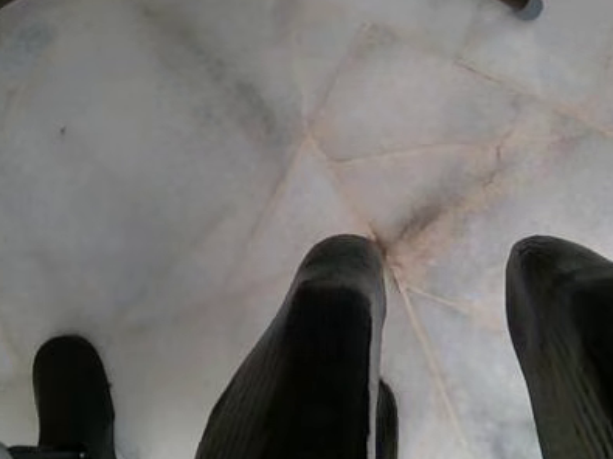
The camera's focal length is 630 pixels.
(1) How far is the floor at (166,126) from me, looking through this camera?
Solution: 0.690 metres.
(2) Tell me how far into the scene the point at (516,100) sits, measured from the camera.
Solution: 0.656 metres.
(3) how far is it the floor at (166,126) to the point at (259,42)
Solution: 0.138 metres.
